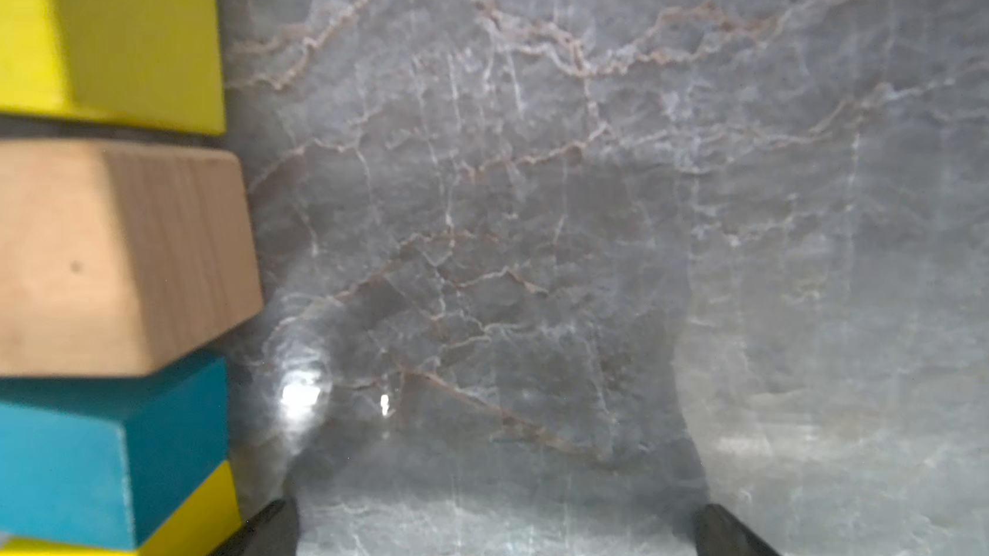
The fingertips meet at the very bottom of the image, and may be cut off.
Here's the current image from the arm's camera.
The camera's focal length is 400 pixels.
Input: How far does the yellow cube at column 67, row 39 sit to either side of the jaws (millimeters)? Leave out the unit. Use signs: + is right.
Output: -48
